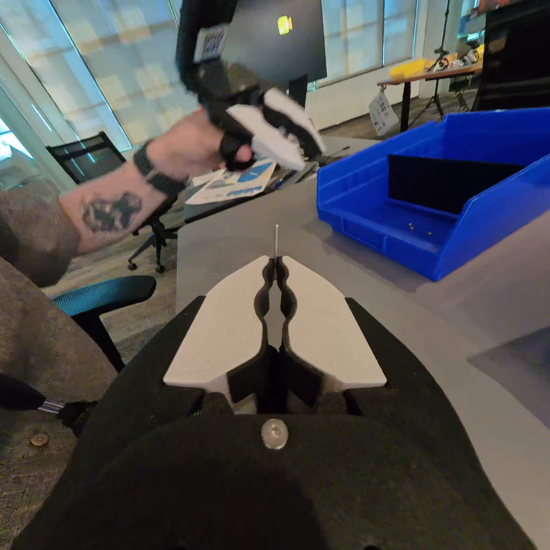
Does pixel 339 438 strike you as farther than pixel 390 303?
No

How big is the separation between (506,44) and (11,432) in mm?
2446

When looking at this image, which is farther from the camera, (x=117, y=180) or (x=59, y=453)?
(x=117, y=180)

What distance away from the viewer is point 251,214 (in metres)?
0.538

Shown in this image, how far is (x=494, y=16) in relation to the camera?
131.9 cm

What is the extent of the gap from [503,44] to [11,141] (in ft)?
18.067

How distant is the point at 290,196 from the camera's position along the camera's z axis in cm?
56.4

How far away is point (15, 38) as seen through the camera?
10.210 feet

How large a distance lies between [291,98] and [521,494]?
363 mm

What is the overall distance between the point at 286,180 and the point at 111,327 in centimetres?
153.0

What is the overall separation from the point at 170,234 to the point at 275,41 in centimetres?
282.0

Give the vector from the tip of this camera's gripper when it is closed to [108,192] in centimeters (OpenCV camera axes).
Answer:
(-22.9, -10.5, 17.4)

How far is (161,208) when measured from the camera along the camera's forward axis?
1.845m

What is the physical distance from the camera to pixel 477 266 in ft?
0.861

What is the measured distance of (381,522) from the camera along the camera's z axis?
39 mm

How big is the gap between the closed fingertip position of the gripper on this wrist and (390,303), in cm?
17.1

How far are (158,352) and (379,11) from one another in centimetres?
665.8

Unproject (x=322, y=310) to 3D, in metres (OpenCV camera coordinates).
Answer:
(0.018, 0.014, 0.089)

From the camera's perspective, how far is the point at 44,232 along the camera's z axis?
300 millimetres

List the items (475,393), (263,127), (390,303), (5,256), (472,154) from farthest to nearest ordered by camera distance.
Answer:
(472,154) → (5,256) → (390,303) → (263,127) → (475,393)

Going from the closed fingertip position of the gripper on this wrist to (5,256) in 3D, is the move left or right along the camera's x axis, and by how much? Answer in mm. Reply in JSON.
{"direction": "left", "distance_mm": 322}

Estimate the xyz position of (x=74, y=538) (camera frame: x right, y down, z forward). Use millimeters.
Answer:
(-32, 42, 37)

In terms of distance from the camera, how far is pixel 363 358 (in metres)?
0.071

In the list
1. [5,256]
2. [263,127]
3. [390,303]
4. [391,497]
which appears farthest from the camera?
[5,256]

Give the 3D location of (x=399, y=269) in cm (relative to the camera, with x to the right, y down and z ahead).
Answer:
(15.6, -0.7, 28.9)

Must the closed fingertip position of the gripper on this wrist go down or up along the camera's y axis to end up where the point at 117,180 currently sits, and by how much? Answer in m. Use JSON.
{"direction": "up", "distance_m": 0.120}

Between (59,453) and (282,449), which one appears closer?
(282,449)
